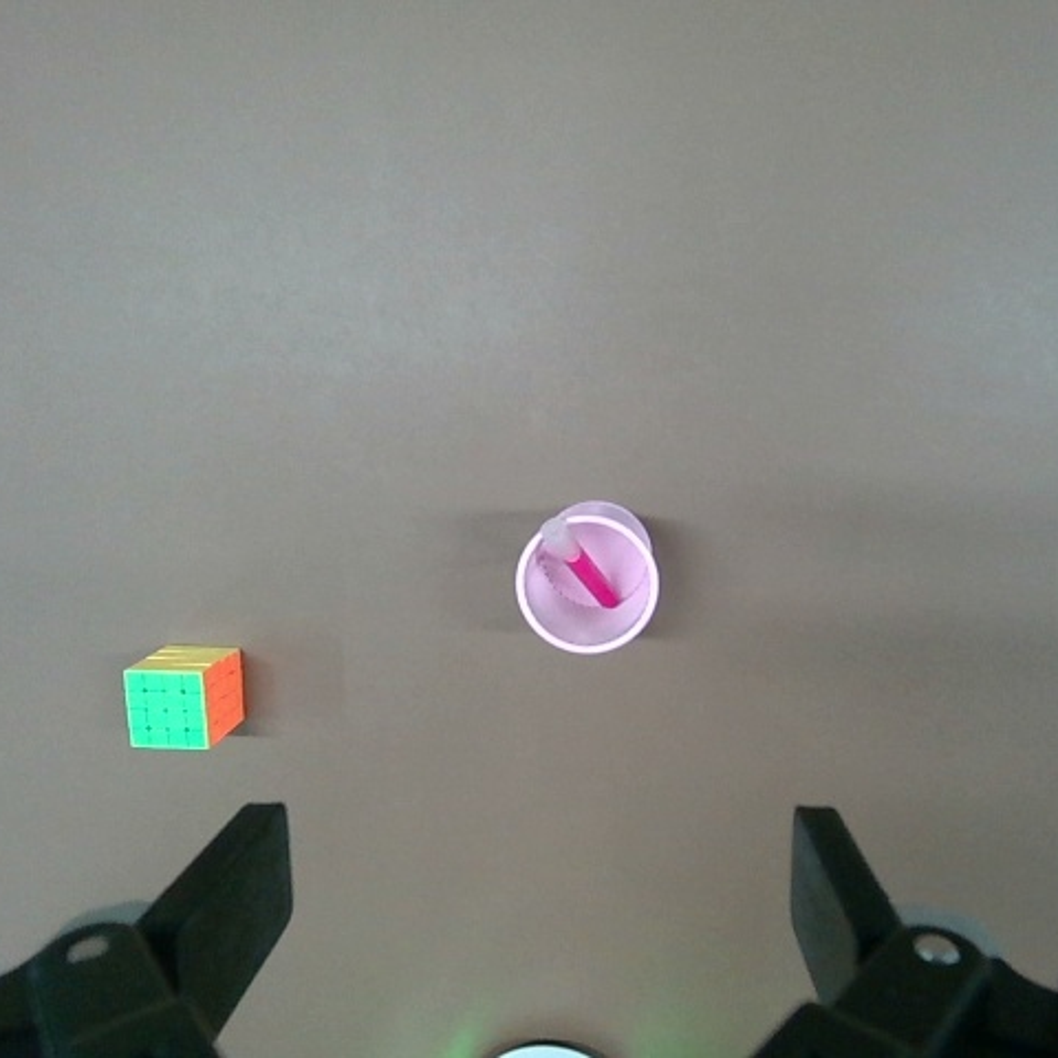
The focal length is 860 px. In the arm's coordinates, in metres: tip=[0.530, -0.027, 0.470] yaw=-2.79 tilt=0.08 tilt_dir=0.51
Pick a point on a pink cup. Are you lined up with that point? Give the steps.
Pink cup: at (560, 611)
Spot straight below the gripper: (632, 559)
Error right in the image ≈ -0.049 m
Error up in the image ≈ -0.033 m
Image right, in the arm's axes = (cos(yaw), sin(yaw)) = (cos(-2.79), sin(-2.79)) = (-0.939, -0.344)
Image up, in the arm's axes = (-sin(yaw), cos(yaw)) = (0.344, -0.939)
Move = error right · image right + error up · image up = -0.049 · (-0.939, -0.344) + (-0.033) · (0.344, -0.939) = (0.035, 0.048) m
New position = tip + move = (0.530, -0.027) + (0.035, 0.048) = (0.565, 0.021) m
Length of the move = √(0.035² + 0.048²) = 0.059 m
Lined up (within 0.02 m)? 0.059 ≥ 0.02, so no
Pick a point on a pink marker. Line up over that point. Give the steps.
Pink marker: at (556, 538)
Spot straight below the gripper: (632, 559)
Error right in the image ≈ -0.046 m
Error up in the image ≈ 0.022 m
Image right, in the arm's axes = (cos(yaw), sin(yaw)) = (cos(-2.79), sin(-2.79)) = (-0.939, -0.344)
Image up, in the arm's axes = (-sin(yaw), cos(yaw)) = (0.344, -0.939)
Move = error right · image right + error up · image up = -0.046 · (-0.939, -0.344) + 0.022 · (0.344, -0.939) = (0.051, -0.005) m
New position = tip + move = (0.530, -0.027) + (0.051, -0.005) = (0.581, -0.032) m
Length of the move = √(0.051² + (-0.005)²) = 0.051 m
Lined up before moving (within 0.02 m)? 0.051 ≥ 0.02, so no
